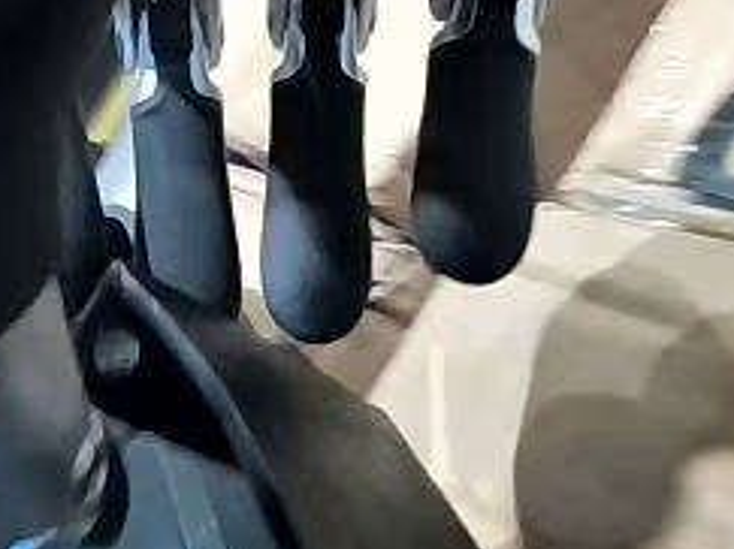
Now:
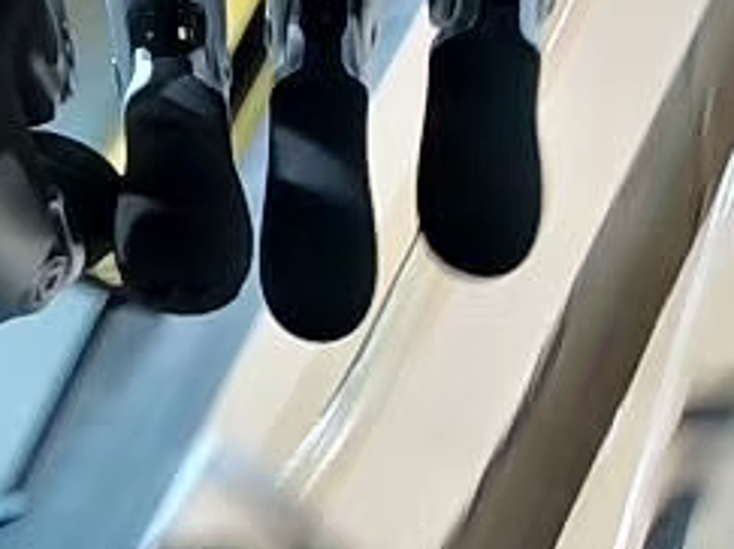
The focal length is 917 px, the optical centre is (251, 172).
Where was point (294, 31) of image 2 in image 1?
on the gripper
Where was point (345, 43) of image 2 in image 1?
on the gripper
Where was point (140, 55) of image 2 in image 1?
on the gripper
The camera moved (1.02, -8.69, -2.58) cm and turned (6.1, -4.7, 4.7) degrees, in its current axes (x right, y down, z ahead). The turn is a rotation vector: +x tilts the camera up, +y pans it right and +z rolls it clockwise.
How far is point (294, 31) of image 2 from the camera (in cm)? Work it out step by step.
Match in image 1: it moves with the camera, so can't triangulate
Depth ≈ 13.4 cm
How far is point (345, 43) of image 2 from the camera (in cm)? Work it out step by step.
Match in image 1: it moves with the camera, so can't triangulate
Depth ≈ 13.2 cm
